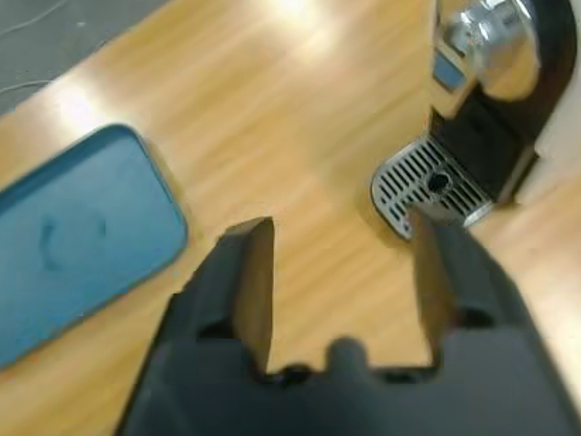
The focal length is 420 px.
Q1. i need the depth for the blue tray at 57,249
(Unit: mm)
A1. The depth of the blue tray at 57,249 is 427 mm.

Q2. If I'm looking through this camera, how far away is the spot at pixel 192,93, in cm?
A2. The spot at pixel 192,93 is at a depth of 45.3 cm.

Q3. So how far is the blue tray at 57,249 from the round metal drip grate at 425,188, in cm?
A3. Measured in 3D, the distance from the blue tray at 57,249 to the round metal drip grate at 425,188 is 34.8 cm.

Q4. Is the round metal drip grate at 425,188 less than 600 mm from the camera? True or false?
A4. True.

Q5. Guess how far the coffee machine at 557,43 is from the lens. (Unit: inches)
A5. Looking through the camera, the coffee machine at 557,43 is about 6.7 in away.

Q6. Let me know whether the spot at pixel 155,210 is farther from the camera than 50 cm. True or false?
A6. False.

